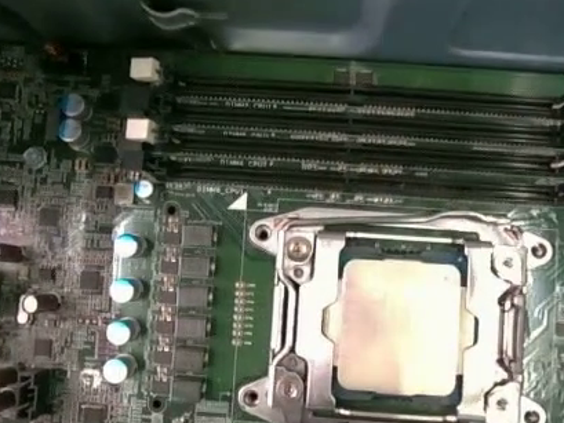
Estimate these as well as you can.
If I'm looking through this camera, how far away is the cpu cover seen at x=310, y=314? A rough figure will do. Answer: about 7 inches
Give the depth of point x=535, y=248 relative to the camera. A rough figure will do. Answer: about 7 inches
Please report the distance between the lens and point x=477, y=277. A rough figure will do. Answer: about 7 inches
How much is the distance from point x=535, y=248 to the cpu cover seen at x=310, y=314? A rough figure will do. Answer: about 3 inches
what depth is point x=406, y=167 at
A rough figure will do. Answer: about 7 inches
If you stretched a string from point x=373, y=237 straight to point x=93, y=54, how long would it be? A rough figure will do. Answer: about 5 inches
Camera distance of point x=515, y=416? A rough figure will do. Answer: about 7 inches
